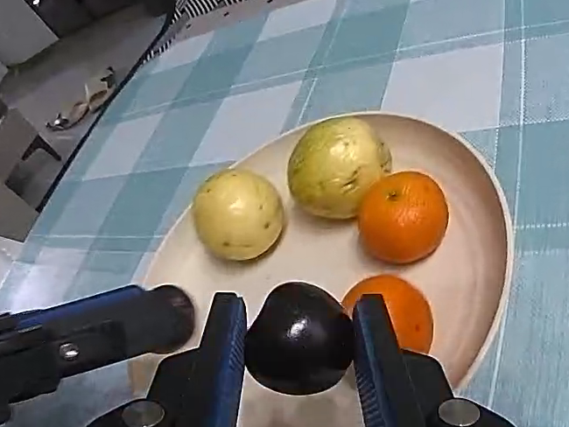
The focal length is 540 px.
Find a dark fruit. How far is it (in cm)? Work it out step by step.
Position in the image: (303, 332)
Opposite edges: (275, 389), (328, 295)
Size in the image = sqrt((328 - 275)^2 + (389 - 295)^2) = 108 px
Actual size: about 2.5 cm
Depth = focal length * actual size / size in the image = 540 * 2.5 / 108 = 12.5 cm
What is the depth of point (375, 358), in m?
0.097
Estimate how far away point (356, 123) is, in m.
0.254
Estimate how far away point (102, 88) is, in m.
1.933
